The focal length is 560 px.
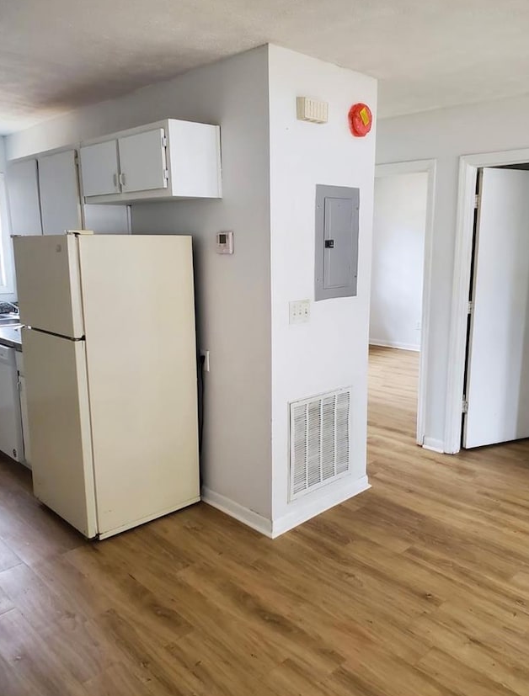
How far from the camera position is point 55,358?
2.86 m

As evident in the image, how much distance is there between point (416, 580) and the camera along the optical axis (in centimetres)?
256

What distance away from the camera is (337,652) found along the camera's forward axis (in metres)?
2.11

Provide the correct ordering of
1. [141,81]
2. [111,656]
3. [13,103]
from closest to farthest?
[111,656]
[141,81]
[13,103]

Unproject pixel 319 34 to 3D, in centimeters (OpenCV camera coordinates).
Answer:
(23, -133, 237)

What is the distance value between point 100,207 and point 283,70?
1.46 metres

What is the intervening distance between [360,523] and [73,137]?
3.25 metres

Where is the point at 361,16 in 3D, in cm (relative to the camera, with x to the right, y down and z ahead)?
(38, -129, 216)

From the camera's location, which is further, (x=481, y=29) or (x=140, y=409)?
(x=140, y=409)

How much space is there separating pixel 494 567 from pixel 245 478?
1304mm

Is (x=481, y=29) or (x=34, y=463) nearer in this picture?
(x=481, y=29)

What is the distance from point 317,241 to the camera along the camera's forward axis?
2880mm

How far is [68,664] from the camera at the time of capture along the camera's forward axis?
2052 millimetres

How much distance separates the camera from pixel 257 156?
265 cm

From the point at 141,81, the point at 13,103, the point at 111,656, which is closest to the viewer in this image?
the point at 111,656

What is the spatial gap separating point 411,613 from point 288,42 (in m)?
2.53

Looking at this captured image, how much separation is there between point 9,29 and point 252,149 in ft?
3.70

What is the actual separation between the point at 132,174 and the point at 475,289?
2.42 metres

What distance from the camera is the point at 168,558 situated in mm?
2730

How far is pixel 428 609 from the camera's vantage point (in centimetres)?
235

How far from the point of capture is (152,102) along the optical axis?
3.25m

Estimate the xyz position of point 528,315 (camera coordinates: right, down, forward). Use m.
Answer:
(1.97, -0.25, 4.17)

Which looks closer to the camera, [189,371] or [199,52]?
[199,52]
